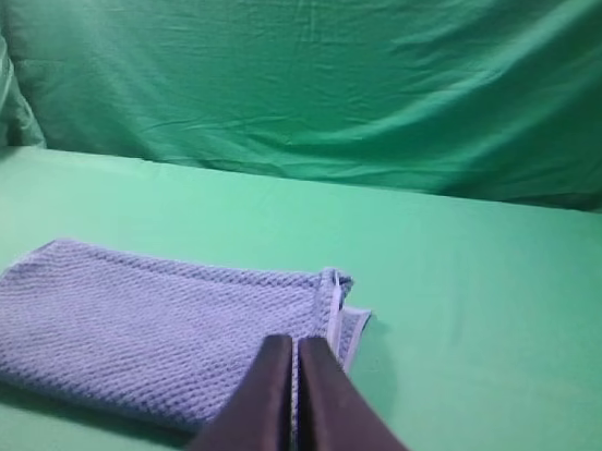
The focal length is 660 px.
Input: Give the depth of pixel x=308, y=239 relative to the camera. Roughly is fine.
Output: Approx. 781 mm.
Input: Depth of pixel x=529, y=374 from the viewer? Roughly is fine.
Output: Approx. 571 mm.
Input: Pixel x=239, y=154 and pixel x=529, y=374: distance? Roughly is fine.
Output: Approx. 588 mm.
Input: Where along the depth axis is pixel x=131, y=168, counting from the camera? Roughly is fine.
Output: Approx. 978 mm.
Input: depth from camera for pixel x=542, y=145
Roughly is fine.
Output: Approx. 891 mm.
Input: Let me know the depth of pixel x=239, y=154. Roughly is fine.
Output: Approx. 1024 mm.
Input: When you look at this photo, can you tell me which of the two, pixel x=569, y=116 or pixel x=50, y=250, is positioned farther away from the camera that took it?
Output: Pixel x=569, y=116.
